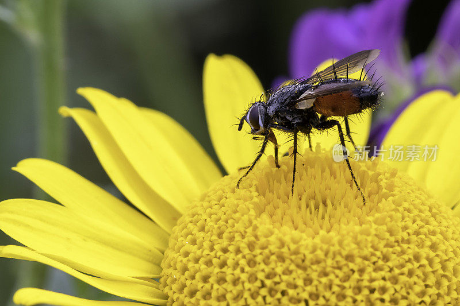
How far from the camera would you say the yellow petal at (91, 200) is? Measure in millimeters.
approximately 47 millimeters

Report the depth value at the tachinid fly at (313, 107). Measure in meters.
approximately 0.05 meters

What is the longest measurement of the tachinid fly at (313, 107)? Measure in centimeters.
approximately 1 centimeter

